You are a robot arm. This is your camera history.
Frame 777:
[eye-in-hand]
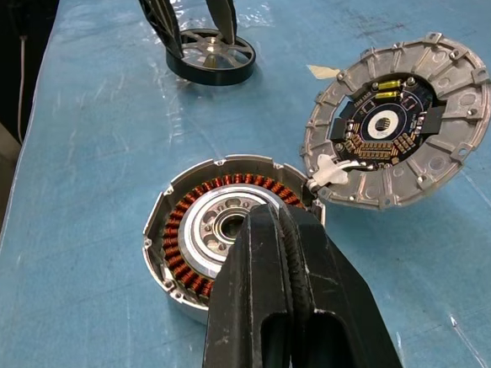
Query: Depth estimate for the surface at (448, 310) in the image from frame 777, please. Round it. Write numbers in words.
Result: Seven inches
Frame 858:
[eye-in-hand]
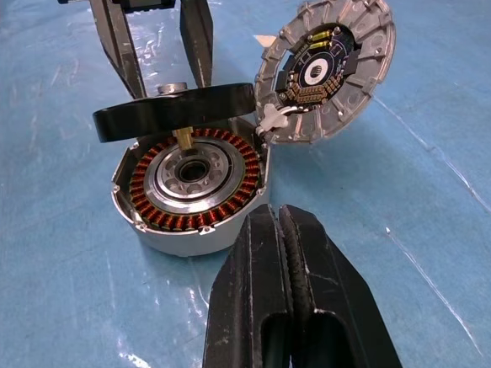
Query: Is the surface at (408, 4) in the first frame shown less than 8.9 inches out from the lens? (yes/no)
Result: No
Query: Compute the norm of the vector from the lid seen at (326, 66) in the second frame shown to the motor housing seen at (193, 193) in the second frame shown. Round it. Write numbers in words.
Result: Four inches
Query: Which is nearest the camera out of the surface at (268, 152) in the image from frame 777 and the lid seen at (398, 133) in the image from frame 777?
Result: The lid seen at (398, 133) in the image from frame 777
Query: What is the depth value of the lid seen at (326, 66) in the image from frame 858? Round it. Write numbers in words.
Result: Seven inches
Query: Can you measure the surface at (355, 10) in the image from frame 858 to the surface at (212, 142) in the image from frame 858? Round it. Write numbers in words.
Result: Four inches
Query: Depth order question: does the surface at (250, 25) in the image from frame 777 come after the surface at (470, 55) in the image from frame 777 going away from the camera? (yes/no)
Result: Yes
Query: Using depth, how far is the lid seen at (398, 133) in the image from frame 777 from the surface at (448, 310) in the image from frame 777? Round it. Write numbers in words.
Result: Four inches
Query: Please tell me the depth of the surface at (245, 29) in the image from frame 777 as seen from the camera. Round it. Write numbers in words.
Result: Sixteen inches
